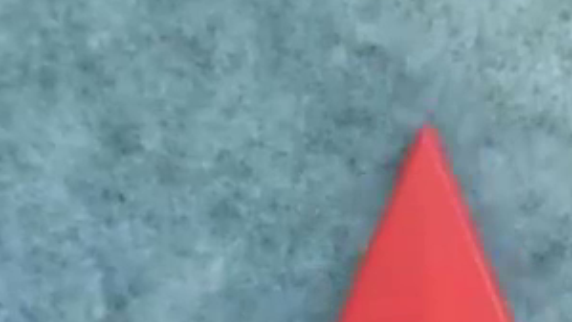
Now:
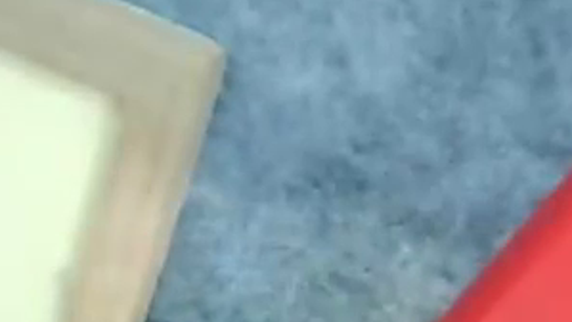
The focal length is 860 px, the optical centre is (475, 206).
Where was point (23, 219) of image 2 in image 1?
out of view
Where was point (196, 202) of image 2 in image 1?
out of view
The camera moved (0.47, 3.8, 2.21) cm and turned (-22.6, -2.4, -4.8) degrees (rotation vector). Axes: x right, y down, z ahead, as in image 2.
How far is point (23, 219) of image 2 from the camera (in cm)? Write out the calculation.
In image 1: out of view, so can't triangulate
Estimated depth ~ 13.3 cm
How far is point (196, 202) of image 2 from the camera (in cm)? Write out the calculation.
In image 1: out of view, so can't triangulate
Estimated depth ~ 13.4 cm
